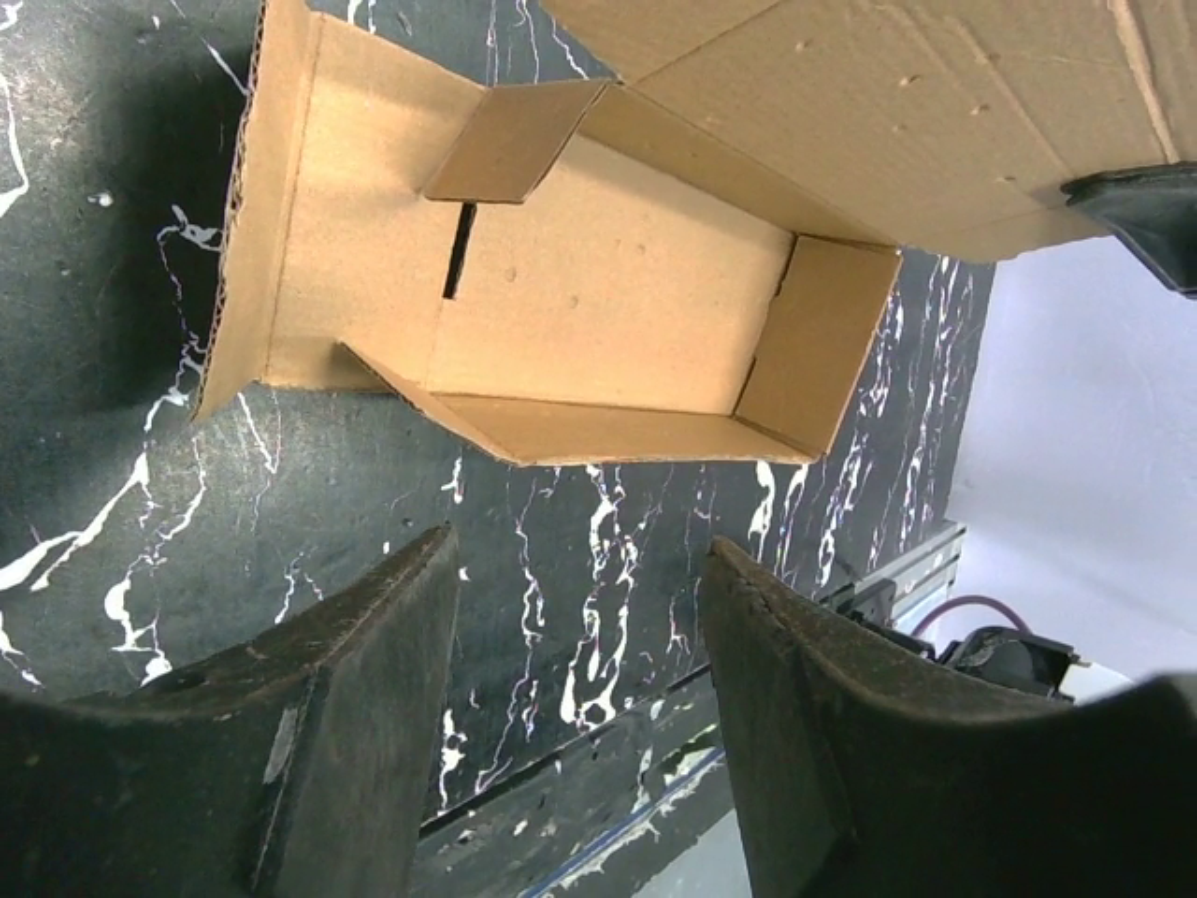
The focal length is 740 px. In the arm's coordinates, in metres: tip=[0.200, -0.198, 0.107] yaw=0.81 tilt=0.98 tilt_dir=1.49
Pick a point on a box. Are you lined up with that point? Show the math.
Box: pixel (642, 266)
Where the gripper would land if it went straight down: (330, 451)
Gap right in the picture ≈ 0.121 m
Gap up in the picture ≈ 0.045 m
Picture right, in the arm's axes = (cos(yaw), sin(yaw)) = (cos(0.81), sin(0.81)) = (0.689, 0.724)
Picture up, in the arm's axes = (-sin(yaw), cos(yaw)) = (-0.724, 0.689)
Move = gap right × picture right + gap up × picture up = 0.121 × (0.689, 0.724) + 0.045 × (-0.724, 0.689) = (0.051, 0.119) m
Goal = tip + move = (0.200, -0.198) + (0.051, 0.119) = (0.251, -0.079) m
Length of the move = √(0.051² + 0.119²) = 0.129 m
Lined up (within 0.02 m)? 0.129 ≥ 0.02, so no
